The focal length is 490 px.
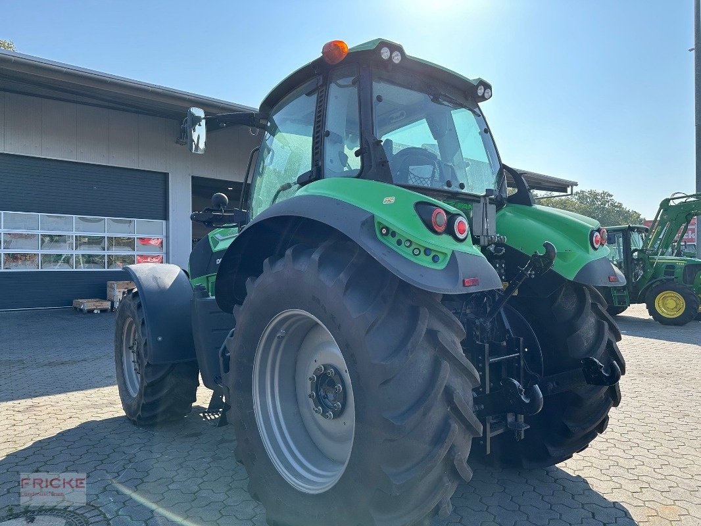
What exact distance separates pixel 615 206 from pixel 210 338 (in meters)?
73.8

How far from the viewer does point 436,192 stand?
2.81m

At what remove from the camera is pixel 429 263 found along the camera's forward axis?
1.95 metres

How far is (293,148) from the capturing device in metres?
3.27

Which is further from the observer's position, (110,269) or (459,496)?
(110,269)

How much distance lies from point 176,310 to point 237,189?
1511 cm

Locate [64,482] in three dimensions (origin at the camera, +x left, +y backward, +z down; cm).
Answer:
(174, -302, 134)

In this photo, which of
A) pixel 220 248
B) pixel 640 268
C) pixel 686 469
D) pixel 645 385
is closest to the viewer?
pixel 686 469

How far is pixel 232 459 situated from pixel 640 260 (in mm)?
11475

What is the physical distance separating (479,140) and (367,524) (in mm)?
2516

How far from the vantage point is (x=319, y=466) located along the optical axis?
2518mm

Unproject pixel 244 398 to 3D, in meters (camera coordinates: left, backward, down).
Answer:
(0.55, -2.58, 0.70)

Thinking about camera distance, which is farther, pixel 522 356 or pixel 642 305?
pixel 642 305

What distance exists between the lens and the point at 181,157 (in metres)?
14.9

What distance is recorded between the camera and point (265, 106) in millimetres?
3613

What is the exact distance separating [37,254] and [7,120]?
336 centimetres

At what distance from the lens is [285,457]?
2545 millimetres

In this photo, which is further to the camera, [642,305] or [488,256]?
[642,305]

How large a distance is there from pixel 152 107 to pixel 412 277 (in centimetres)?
1320

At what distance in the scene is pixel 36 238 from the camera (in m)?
12.8

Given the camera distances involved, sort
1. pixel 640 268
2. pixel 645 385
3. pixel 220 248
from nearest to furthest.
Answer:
pixel 220 248, pixel 645 385, pixel 640 268

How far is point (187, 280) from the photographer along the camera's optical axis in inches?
158

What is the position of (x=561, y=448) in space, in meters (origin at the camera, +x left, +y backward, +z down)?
(-1.25, -2.92, 1.09)
